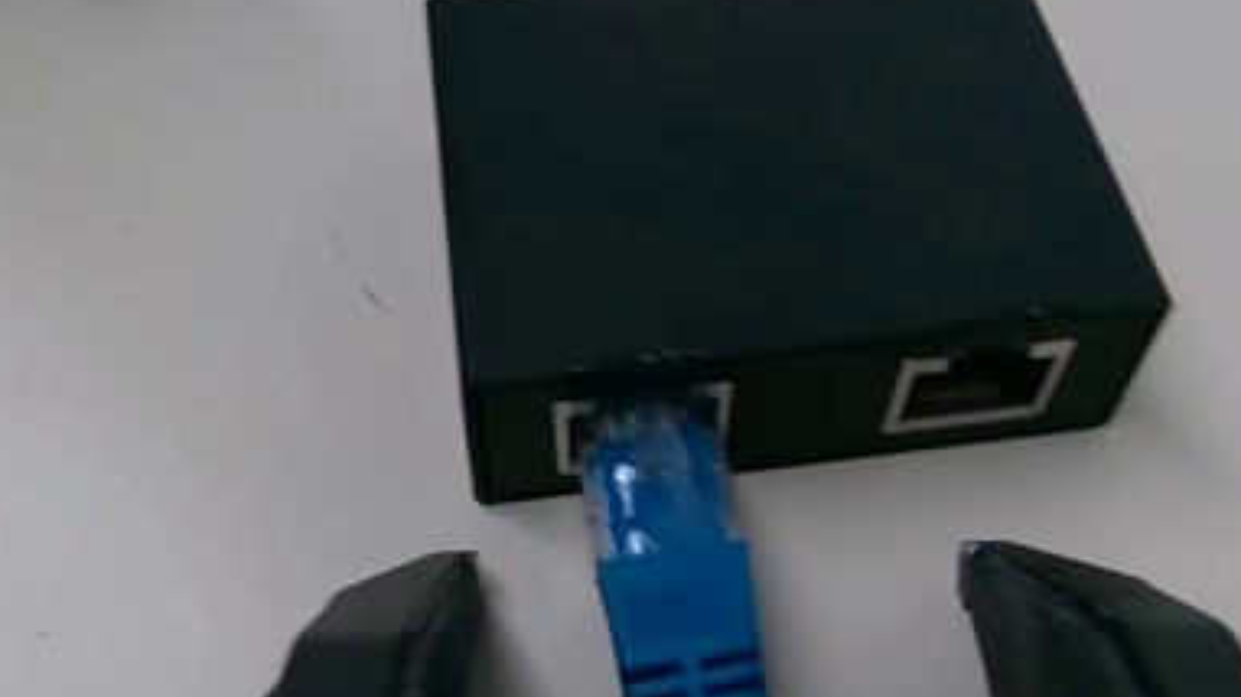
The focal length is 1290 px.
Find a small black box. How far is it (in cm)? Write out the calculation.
Pixel: (809, 190)
Edge pixels: (449, 249), (1113, 172)
Size in pixels = √((1113 - 449)² + (249 - 172)²) = 668 px
Physical size ≈ 5.3 cm
Depth = focal length · physical size / size in pixels = 1290 · 5.3 / 668 = 10.2 cm
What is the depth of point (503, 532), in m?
0.107
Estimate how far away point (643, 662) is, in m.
0.091
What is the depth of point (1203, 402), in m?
0.112
